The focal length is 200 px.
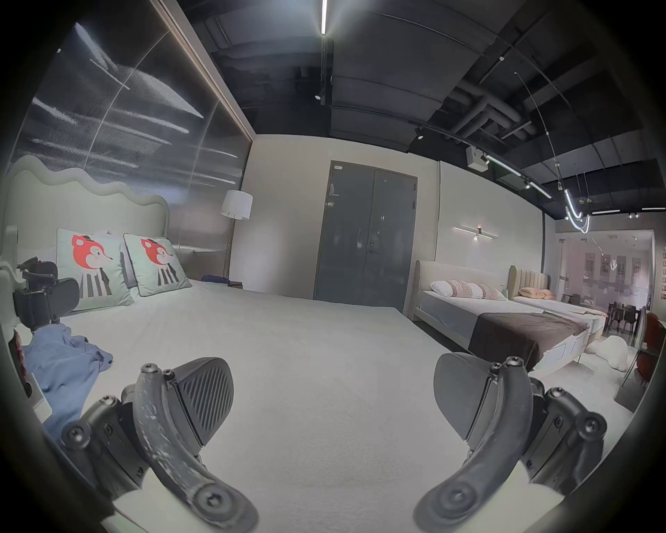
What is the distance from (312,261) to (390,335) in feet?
7.159

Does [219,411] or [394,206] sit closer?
[219,411]

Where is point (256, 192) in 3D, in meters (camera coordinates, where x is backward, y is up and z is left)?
(-2.801, 1.171, 1.186)

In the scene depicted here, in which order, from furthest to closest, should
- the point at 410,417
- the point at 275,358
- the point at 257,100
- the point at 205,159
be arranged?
1. the point at 257,100
2. the point at 205,159
3. the point at 275,358
4. the point at 410,417

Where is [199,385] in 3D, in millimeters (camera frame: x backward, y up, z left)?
(-72, -59, 66)

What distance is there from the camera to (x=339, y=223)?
9.455ft

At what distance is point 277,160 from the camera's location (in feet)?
9.151

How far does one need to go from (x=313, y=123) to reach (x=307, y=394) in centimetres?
356.5

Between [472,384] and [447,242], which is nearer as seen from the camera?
[472,384]

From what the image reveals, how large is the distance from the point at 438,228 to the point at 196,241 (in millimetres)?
3472

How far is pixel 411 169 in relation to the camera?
286.1cm

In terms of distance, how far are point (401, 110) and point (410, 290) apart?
2618mm

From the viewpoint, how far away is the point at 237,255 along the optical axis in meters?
2.829

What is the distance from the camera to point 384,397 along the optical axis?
39.6cm

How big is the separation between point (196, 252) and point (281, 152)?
6.626 ft

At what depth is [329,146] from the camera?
2.801 meters

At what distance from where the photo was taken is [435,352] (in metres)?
0.658

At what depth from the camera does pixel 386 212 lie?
289.4 centimetres

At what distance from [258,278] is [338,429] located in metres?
2.817

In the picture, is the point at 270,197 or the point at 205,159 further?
the point at 270,197

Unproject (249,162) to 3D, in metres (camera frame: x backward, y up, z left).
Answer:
(-2.777, 1.718, 1.364)

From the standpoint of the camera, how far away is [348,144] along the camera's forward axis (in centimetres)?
280.7

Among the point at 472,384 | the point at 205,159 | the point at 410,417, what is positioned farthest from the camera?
the point at 205,159
